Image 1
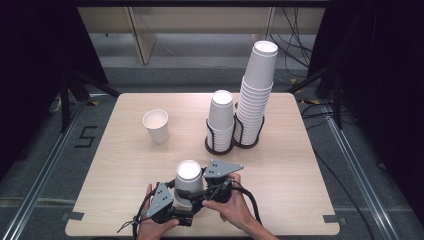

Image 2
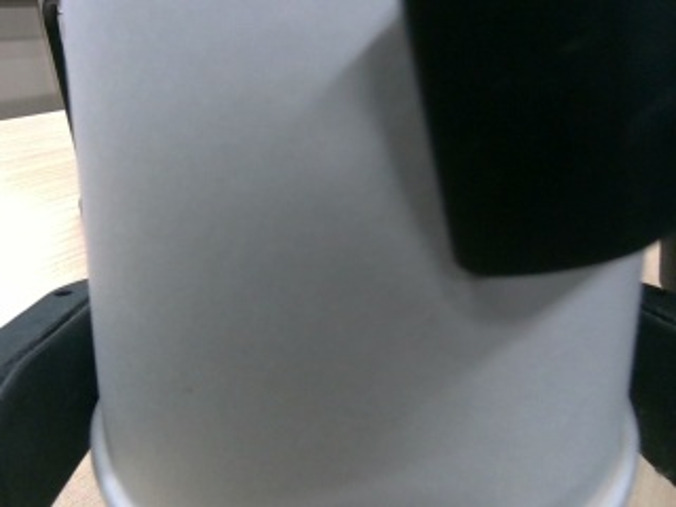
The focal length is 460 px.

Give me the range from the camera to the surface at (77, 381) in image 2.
7.1 cm
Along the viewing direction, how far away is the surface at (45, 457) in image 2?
6.5 cm
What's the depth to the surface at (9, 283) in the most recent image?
22.9 cm
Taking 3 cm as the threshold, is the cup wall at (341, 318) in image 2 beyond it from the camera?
Yes
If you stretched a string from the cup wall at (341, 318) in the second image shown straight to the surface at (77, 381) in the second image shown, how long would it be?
5.0 cm
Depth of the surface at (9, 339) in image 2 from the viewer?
6.4 cm
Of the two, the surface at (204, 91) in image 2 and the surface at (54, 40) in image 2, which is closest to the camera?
The surface at (204, 91) in image 2
